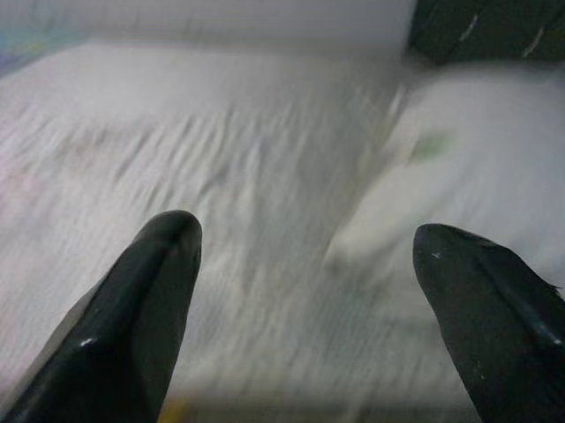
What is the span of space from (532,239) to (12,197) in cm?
59.9

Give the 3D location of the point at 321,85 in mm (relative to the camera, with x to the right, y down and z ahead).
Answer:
(98, -344, 994)

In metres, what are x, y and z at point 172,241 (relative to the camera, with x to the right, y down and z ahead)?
(-0.026, 0.007, 0.080)

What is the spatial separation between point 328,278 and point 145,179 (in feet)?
1.030

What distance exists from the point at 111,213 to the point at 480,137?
0.456 metres

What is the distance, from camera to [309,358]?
325mm

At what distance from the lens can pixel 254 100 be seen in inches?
33.30

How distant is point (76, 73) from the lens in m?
0.900

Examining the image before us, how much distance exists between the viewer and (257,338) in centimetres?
33.5

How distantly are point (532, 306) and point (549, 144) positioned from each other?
0.399 meters

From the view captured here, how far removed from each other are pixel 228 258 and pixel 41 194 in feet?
0.940

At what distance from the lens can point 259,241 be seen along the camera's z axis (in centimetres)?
44.4

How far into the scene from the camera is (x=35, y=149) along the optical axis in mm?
581

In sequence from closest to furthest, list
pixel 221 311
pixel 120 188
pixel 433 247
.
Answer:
1. pixel 433 247
2. pixel 221 311
3. pixel 120 188

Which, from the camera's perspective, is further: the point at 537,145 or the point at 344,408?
the point at 537,145

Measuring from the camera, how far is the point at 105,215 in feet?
1.508

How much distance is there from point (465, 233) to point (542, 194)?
11.83 inches

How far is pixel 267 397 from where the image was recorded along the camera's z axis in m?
0.296

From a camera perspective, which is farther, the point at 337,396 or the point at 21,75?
the point at 21,75

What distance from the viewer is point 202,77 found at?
3.132 feet

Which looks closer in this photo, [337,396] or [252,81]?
[337,396]

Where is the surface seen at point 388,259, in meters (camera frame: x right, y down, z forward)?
(0.101, 0.049, 0.355)

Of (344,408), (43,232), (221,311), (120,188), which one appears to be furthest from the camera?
(120,188)
